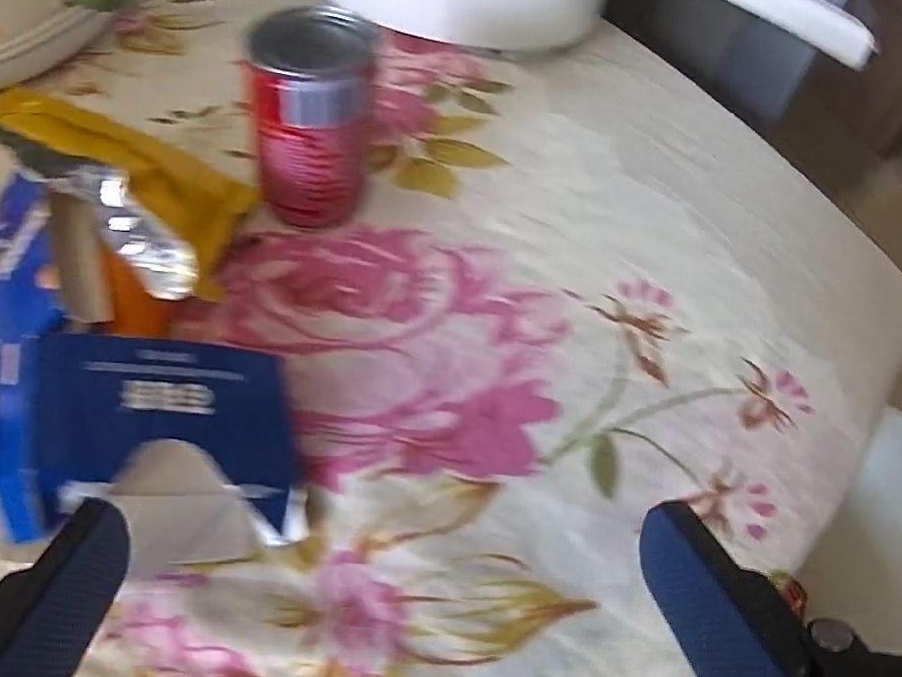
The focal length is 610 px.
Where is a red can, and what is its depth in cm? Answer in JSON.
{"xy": [311, 117], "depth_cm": 20.5}
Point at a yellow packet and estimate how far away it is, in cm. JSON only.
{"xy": [131, 157], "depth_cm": 21.1}
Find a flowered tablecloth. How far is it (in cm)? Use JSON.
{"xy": [510, 426], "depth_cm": 22.0}
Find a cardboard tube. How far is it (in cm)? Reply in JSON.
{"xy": [82, 267], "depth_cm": 19.3}
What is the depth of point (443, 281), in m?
0.253
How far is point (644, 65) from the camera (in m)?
0.382
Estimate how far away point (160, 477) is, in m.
0.172
